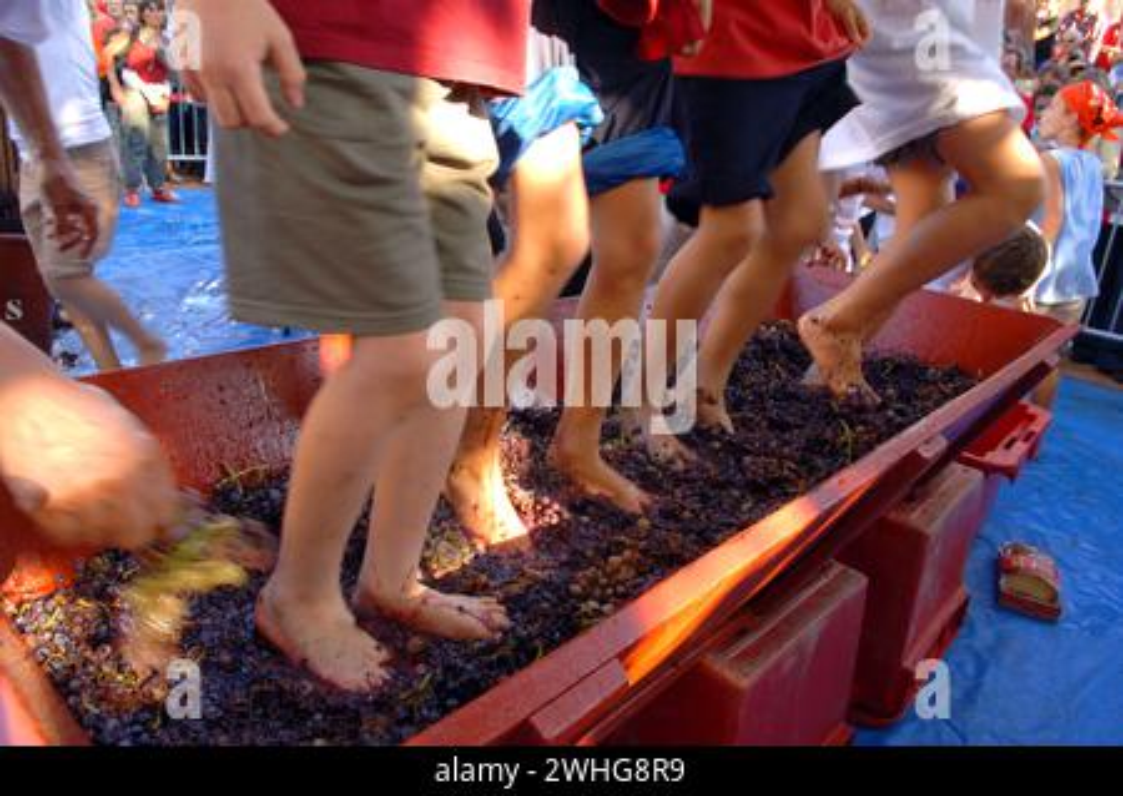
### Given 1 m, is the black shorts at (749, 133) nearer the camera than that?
No

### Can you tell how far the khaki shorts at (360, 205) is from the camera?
I'd estimate 1.280 m.

